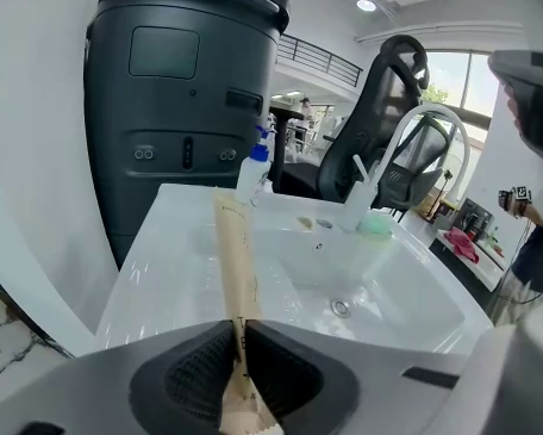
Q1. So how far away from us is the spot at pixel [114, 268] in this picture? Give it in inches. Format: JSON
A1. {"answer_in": 16.2}

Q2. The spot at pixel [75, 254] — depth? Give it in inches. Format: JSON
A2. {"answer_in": 9.1}

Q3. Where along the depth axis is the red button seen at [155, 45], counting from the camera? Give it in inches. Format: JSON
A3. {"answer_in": null}

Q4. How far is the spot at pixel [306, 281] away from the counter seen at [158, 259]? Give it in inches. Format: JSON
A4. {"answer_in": 13.5}

